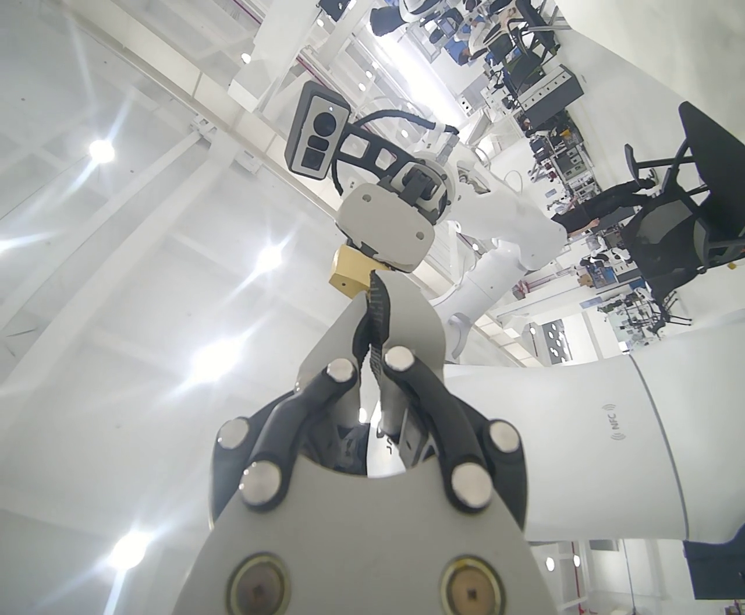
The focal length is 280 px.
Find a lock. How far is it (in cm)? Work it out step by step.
Pixel: (347, 273)
Edge pixels: (345, 294), (365, 255)
Size in the image = √((365 - 345)² + (294 - 255)²) = 44 px
Physical size ≈ 2.4 cm
Depth = focal length · physical size / size in the image = 280 · 2.4 / 44 = 15.3 cm
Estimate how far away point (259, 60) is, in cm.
371.3
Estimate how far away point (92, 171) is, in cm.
346.1
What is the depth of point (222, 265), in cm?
397.2
